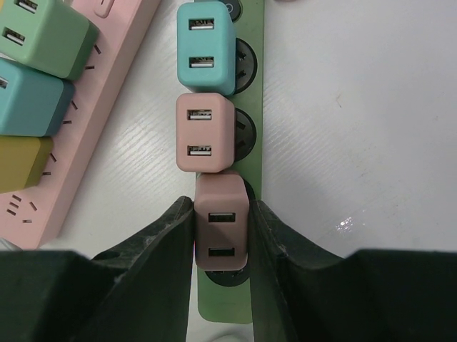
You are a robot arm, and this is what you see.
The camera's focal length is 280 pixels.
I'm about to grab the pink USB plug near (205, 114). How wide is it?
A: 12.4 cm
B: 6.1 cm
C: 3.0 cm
C
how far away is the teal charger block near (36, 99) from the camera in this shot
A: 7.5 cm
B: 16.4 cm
B
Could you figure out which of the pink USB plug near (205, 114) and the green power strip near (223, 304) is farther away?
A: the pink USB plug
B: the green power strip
B
